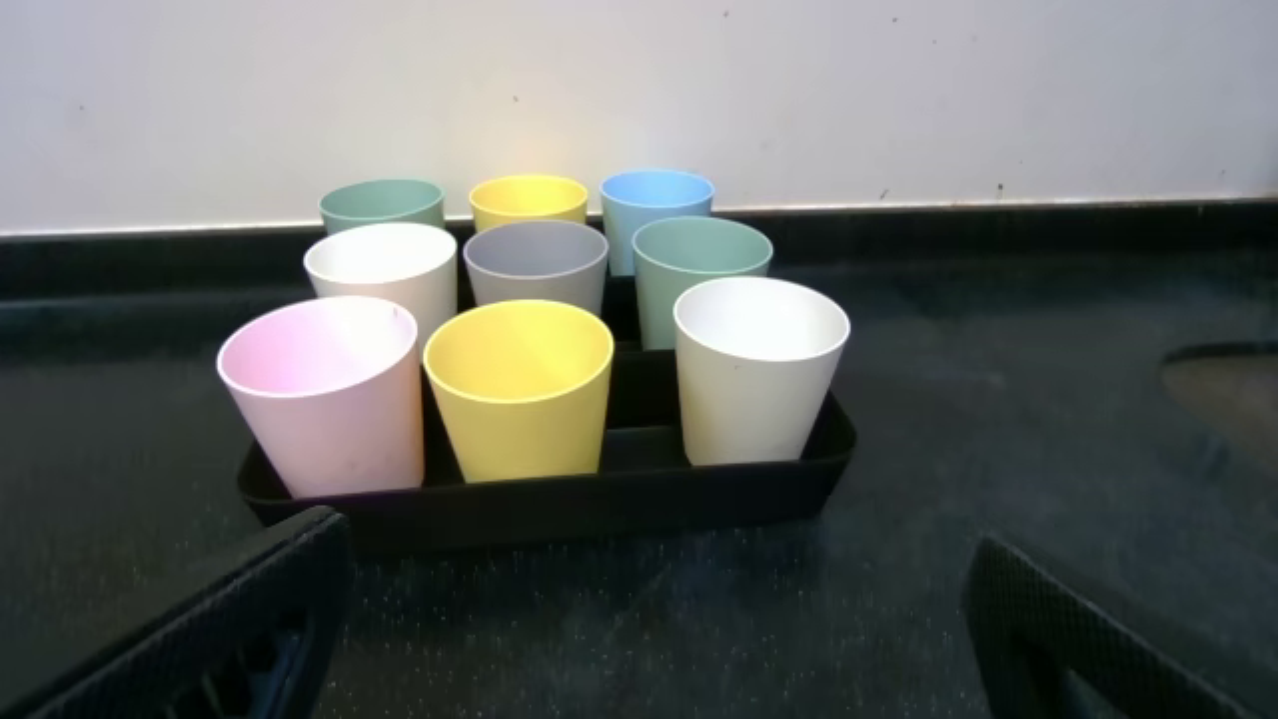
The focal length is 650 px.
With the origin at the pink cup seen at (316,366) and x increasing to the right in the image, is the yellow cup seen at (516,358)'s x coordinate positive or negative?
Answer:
Positive
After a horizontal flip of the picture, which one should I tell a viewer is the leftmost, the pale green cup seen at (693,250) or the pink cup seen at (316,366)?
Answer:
The pale green cup
